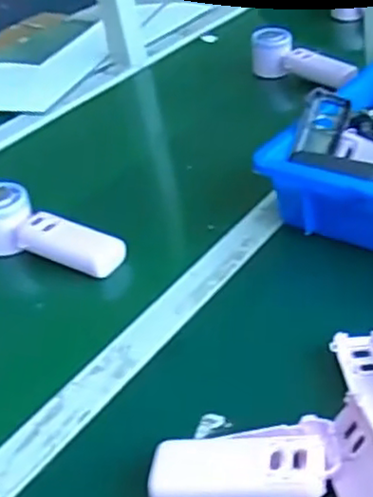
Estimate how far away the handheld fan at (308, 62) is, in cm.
95.3
